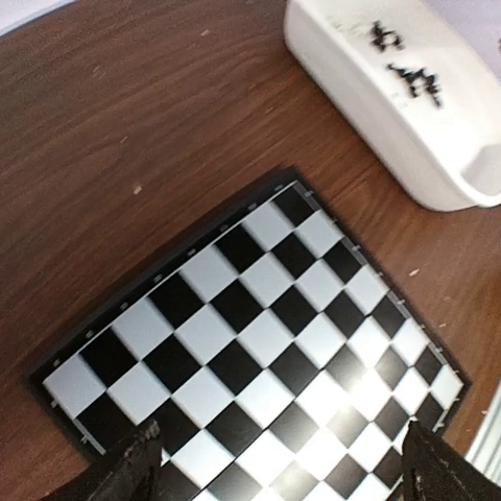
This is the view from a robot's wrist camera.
[request] distance from fingertips to the chessboard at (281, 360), in centimeters? Reply in plain English.
[reply] approx 16.0 cm
